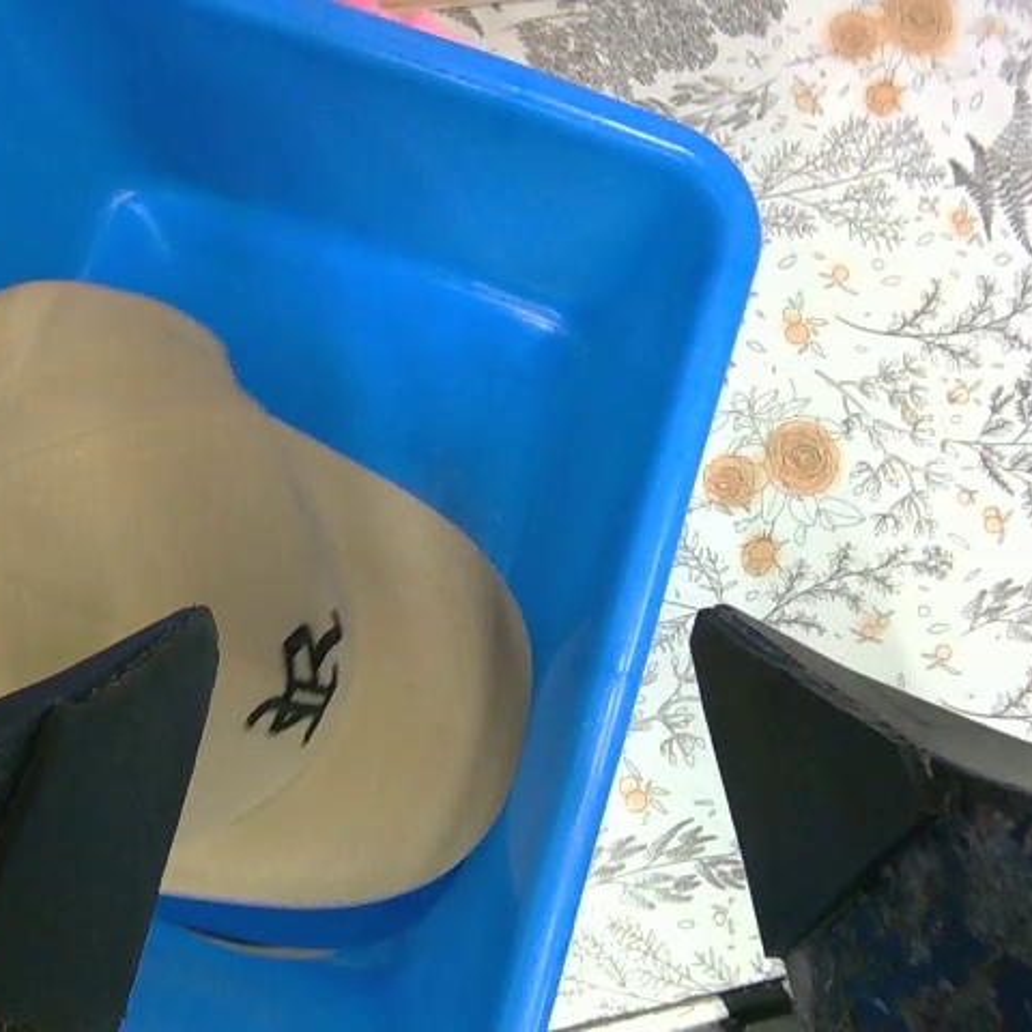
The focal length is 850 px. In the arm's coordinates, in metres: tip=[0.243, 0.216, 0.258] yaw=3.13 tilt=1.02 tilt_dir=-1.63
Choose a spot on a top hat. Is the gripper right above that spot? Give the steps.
Top hat: at (89, 495)
Spot straight below the gripper: (427, 641)
Offset right in the picture ≈ -0.085 m
Offset up in the picture ≈ 0.034 m
Picture right, in the arm's axes = (cos(yaw), sin(yaw)) = (cos(3.13), sin(3.13)) = (-1.000, 0.012)
Picture up, in the arm's axes = (-sin(yaw), cos(yaw)) = (-0.012, -1.000)
Move = offset right × picture right + offset up × picture up = -0.085 × (-1.000, 0.012) + 0.034 × (-0.012, -1.000) = (0.085, -0.035) m
Goal = tip + move = (0.243, 0.216) + (0.085, -0.035) = (0.328, 0.181) m
Length of the move = √(0.085² + (-0.035)²) = 0.092 m
Lined up (within 0.02 m)? 0.092 ≥ 0.02, so no
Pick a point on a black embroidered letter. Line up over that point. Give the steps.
Black embroidered letter: at (293, 678)
Spot straight below the gripper: (427, 641)
Offset right in the picture ≈ -0.041 m
Offset up in the picture ≈ -0.011 m
Picture right, in the arm's axes = (cos(yaw), sin(yaw)) = (cos(3.13), sin(3.13)) = (-1.000, 0.012)
Picture up, in the arm's axes = (-sin(yaw), cos(yaw)) = (-0.012, -1.000)
Move = offset right × picture right + offset up × picture up = -0.041 × (-1.000, 0.012) + (-0.011) × (-0.012, -1.000) = (0.041, 0.011) m
Goal = tip + move = (0.243, 0.216) + (0.041, 0.011) = (0.284, 0.227) m
Length of the move = √(0.041² + 0.011²) = 0.042 m
Lined up before moving (within 0.02 m)? 0.042 ≥ 0.02, so no
